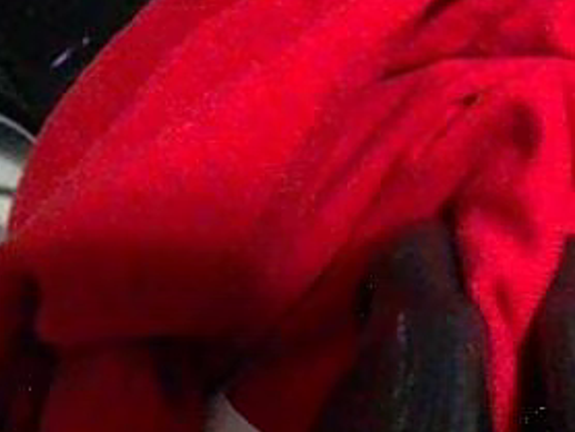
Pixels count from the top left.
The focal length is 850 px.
In this image, the depth of the spot at (71, 263) is roughly 9.8 cm.
The actual distance between the spot at (526, 182) and the spot at (462, 391) is close to 3.0 cm.
The depth at the spot at (526, 182) is 8.7 cm.
